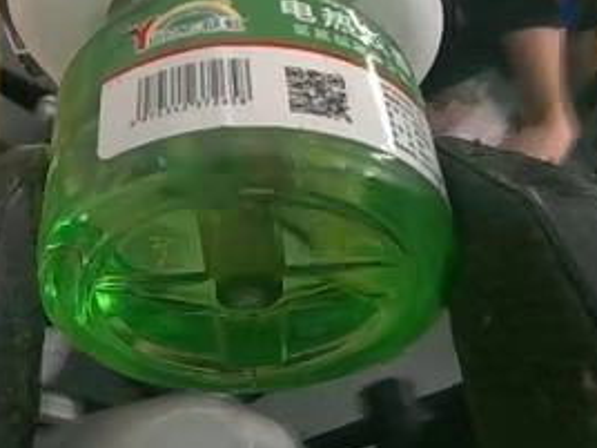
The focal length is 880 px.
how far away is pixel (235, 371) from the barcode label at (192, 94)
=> 33 mm or so.
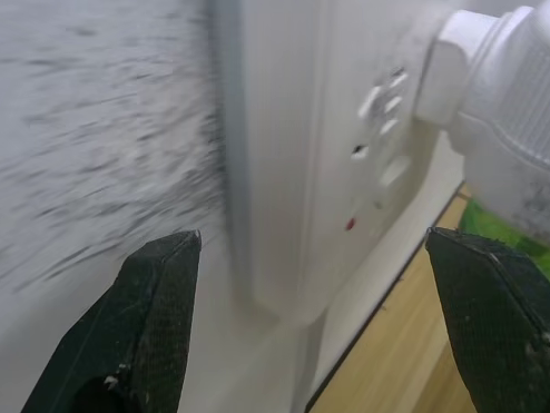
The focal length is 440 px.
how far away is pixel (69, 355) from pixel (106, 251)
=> 36 mm or so.
